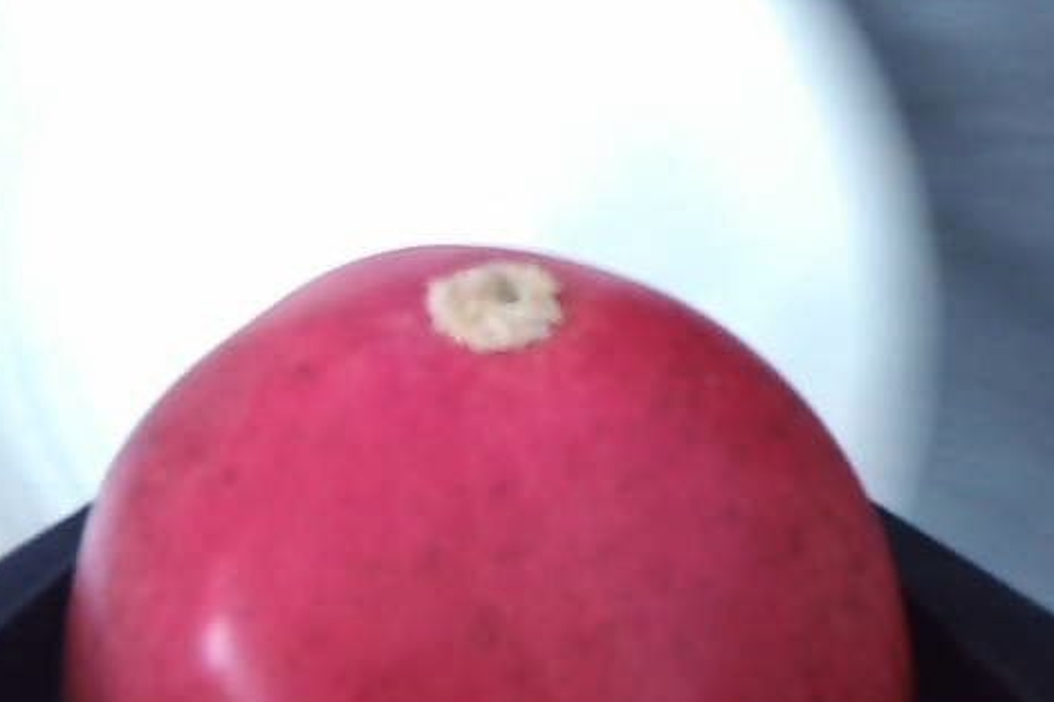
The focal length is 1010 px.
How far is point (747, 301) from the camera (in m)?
0.19
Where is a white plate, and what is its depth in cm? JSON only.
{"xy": [411, 21], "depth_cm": 20.3}
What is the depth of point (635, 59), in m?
0.19
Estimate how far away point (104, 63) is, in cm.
21.3
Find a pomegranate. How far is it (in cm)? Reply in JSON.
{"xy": [487, 559], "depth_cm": 6.5}
